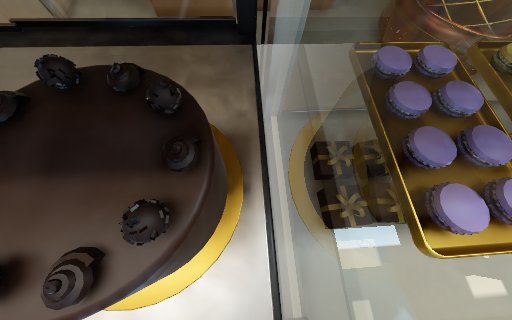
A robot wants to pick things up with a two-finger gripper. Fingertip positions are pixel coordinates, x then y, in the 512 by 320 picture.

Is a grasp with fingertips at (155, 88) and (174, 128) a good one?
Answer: Yes

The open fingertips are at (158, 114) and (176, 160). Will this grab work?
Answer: No

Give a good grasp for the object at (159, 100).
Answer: [[149, 124], [186, 85]]

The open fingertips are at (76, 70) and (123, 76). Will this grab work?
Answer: No

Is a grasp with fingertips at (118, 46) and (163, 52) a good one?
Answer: No

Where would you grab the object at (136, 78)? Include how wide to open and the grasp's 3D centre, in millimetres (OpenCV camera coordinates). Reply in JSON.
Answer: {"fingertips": [[111, 65], [144, 92]], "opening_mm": 45, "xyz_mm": [-111, -70, 156]}

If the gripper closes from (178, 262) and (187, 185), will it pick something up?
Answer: No

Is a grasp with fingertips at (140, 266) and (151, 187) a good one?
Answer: Yes

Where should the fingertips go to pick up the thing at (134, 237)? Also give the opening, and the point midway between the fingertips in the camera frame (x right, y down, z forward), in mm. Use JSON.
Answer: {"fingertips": [[138, 266], [161, 186]], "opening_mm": 47, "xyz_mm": [-65, 40, 113]}

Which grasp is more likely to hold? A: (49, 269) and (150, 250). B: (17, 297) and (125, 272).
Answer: B

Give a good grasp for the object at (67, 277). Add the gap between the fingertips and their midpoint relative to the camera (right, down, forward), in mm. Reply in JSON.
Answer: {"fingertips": [[24, 258], [126, 299]], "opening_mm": 66, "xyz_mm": [-102, 67, 102]}

